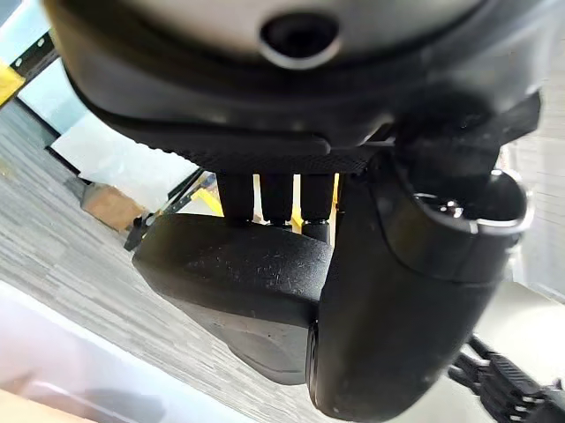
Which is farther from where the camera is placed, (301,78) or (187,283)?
(187,283)

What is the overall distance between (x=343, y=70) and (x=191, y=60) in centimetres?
2.9

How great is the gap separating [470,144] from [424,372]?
63 mm

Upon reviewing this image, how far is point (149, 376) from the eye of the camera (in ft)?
1.263

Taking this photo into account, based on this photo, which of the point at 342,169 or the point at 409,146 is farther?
the point at 342,169

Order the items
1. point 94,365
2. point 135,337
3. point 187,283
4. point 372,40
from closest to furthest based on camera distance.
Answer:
point 372,40 < point 187,283 < point 94,365 < point 135,337

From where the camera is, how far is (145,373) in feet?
1.253

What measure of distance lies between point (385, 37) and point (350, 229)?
4.1 centimetres

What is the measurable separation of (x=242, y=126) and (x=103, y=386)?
1.485ft

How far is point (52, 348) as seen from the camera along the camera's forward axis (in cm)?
32.7

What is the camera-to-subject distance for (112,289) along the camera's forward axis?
3.465ft

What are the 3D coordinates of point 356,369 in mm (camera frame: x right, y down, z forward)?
(19, 45, 82)

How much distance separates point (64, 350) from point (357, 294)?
0.426 m

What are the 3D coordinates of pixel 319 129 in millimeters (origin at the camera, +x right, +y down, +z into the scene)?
(5, -18, 54)

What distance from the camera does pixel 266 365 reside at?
145mm

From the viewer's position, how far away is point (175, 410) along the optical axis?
404 mm

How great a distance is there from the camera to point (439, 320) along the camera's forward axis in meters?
0.065

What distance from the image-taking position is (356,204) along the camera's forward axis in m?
0.066

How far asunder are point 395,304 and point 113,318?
115.7 cm

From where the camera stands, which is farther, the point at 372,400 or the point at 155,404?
the point at 155,404

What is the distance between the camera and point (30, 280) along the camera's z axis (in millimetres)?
790

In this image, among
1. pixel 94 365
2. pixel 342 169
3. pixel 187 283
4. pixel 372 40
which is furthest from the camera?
pixel 94 365

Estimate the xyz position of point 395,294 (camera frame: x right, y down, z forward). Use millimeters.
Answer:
(24, 17, 65)
